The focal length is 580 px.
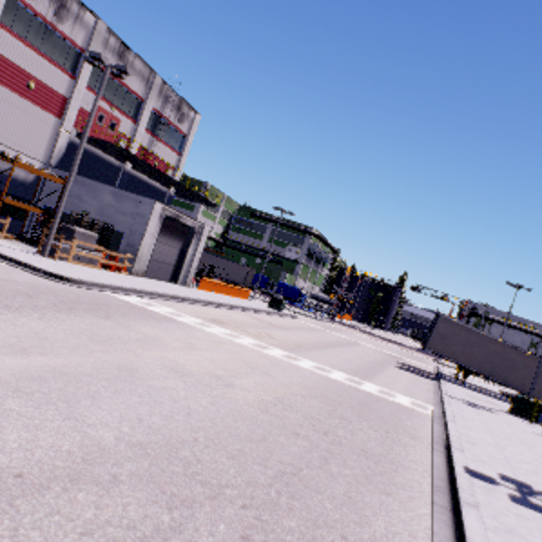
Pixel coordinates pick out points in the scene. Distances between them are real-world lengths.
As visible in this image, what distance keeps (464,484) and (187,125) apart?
47.8 meters

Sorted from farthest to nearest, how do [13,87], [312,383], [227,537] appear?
[13,87] → [312,383] → [227,537]

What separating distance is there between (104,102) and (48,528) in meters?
40.8

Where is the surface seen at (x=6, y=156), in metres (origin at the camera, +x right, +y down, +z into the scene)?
(-14.77, -6.29, 34.06)

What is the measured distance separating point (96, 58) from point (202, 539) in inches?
1054

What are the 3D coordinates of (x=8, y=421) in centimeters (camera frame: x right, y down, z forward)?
(-329, 192, 745)

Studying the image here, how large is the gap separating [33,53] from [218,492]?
34.5 metres

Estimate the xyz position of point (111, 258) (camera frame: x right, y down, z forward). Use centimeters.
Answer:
(-933, -62, 3509)

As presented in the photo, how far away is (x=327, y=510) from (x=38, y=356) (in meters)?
6.31

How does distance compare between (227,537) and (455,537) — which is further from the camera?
(455,537)

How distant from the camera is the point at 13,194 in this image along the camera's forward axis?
3722 centimetres

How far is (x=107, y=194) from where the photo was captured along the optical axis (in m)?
37.7

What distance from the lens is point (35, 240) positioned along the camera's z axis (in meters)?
36.7

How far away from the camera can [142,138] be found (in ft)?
158

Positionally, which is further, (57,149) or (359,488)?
(57,149)

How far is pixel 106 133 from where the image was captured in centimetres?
4353

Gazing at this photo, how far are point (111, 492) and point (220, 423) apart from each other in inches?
169

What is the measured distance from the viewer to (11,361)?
401 inches

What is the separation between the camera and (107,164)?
147 feet

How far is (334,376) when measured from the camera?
23.0 metres

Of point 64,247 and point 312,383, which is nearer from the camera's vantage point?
point 312,383

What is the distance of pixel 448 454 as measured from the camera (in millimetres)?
14165

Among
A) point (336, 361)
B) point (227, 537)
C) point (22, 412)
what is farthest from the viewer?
point (336, 361)
